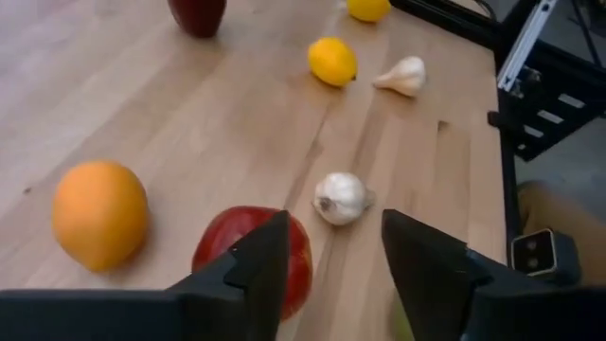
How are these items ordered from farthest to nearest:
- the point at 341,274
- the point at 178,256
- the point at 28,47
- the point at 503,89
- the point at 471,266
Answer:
the point at 503,89
the point at 28,47
the point at 341,274
the point at 178,256
the point at 471,266

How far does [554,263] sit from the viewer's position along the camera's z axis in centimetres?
26.3

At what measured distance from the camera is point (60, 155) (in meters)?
0.260

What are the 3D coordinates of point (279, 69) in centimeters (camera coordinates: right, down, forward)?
(-3.2, -13.1, 38.4)

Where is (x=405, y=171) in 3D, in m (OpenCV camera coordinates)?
(0.113, -0.002, 0.344)

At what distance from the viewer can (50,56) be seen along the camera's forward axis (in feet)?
1.025

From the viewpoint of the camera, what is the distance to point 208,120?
0.317 meters

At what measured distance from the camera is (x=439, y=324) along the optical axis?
68 millimetres

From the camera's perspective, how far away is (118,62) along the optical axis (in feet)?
1.080

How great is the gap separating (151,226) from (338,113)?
235mm

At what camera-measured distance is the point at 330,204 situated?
260 mm

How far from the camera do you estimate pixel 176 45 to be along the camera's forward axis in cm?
36.4

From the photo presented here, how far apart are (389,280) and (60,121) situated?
12.98 inches

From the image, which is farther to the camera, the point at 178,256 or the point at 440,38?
the point at 440,38

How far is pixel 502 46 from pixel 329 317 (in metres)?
0.564

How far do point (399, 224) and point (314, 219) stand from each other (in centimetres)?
19.8

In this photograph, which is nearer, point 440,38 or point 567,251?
point 567,251

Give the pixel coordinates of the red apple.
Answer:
[298, 269]
